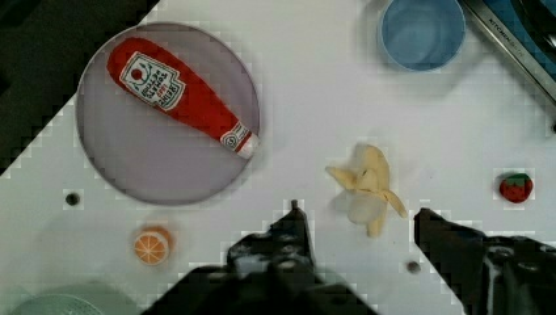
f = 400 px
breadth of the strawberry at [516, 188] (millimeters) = 45
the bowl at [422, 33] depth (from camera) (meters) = 0.57
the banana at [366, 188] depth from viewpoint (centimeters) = 57
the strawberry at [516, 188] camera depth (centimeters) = 58
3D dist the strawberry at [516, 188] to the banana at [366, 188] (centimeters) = 21
